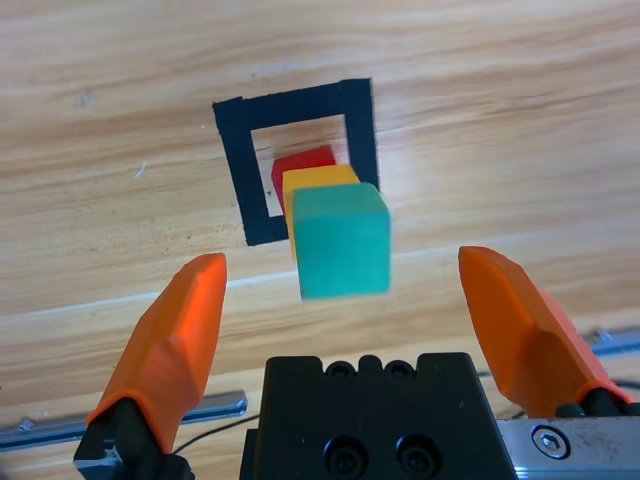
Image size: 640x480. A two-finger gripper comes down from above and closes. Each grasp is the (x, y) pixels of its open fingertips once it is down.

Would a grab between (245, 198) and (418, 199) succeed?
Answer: Yes

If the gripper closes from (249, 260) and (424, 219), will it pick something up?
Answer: Yes

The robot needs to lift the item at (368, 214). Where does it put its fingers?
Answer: [[266, 237], [400, 220]]

